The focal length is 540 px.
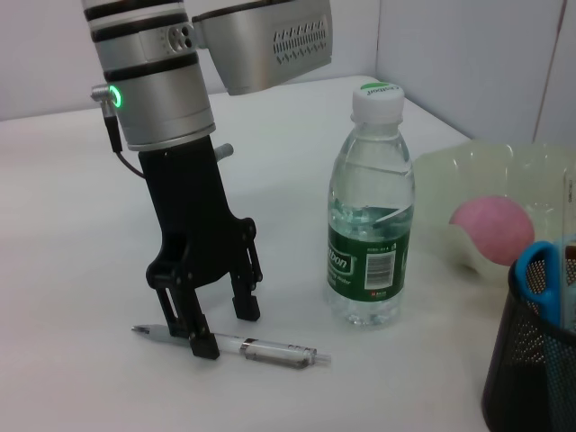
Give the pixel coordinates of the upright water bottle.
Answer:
(370, 216)

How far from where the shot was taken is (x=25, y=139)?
72.3cm

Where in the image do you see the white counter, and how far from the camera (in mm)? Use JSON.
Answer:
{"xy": [81, 378], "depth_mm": 378}

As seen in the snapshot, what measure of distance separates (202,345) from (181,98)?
0.543 feet

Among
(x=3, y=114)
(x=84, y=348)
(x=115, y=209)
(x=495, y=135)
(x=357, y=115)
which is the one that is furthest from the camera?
(x=3, y=114)

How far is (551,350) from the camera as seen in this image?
0.28m

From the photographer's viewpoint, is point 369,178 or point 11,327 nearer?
point 369,178

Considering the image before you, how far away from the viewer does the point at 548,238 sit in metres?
0.51

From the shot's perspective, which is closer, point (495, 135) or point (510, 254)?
point (510, 254)

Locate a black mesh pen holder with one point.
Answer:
(526,378)

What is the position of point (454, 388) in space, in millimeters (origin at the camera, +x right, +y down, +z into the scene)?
(107, 114, 367)

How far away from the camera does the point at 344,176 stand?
0.36m

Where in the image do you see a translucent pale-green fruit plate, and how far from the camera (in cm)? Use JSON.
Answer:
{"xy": [450, 179], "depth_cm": 54.7}

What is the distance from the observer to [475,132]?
2.284 feet

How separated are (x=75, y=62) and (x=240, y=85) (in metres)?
0.57

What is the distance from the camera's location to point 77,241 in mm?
520

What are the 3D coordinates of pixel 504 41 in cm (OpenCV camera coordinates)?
(23.3, -19.5, 61.1)

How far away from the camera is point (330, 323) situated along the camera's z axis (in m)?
0.42

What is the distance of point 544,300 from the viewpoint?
307 millimetres

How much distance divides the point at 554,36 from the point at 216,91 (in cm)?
51.9

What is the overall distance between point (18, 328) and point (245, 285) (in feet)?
0.59

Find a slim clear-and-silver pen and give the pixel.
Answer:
[262,349]
